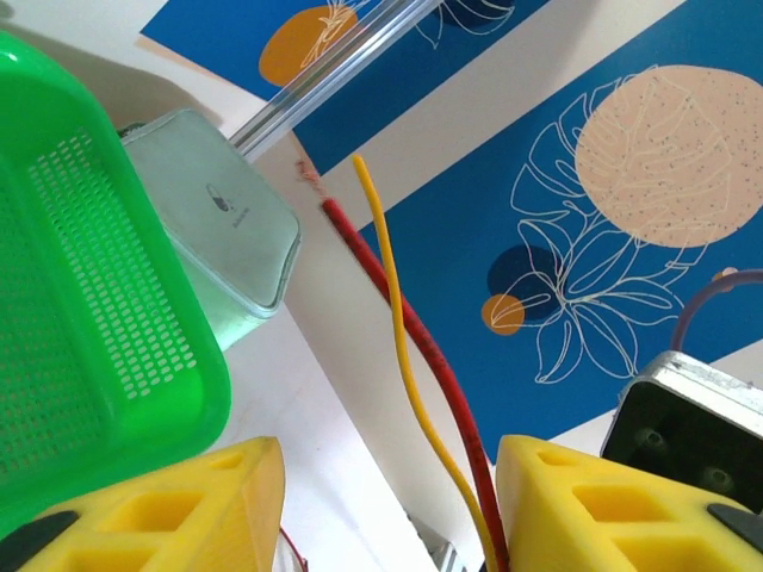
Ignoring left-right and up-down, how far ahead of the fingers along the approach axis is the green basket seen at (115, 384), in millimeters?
242 millimeters
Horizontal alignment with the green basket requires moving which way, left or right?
left
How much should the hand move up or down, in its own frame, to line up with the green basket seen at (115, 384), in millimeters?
down by 170 millimeters
